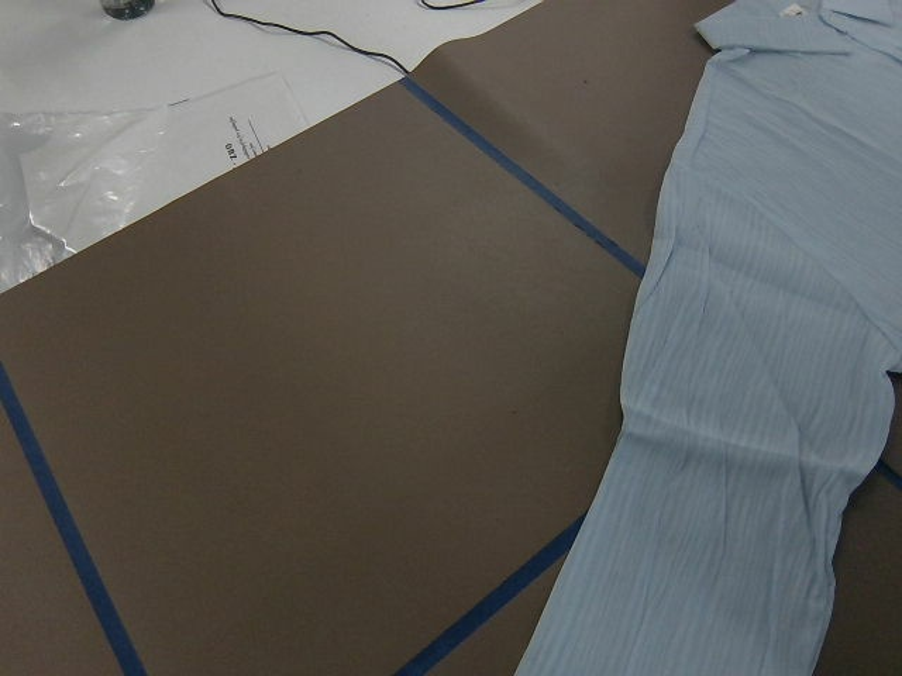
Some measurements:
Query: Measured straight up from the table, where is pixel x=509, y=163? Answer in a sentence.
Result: It's 0.000 metres up.
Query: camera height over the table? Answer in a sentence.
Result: The camera is at 0.384 metres.
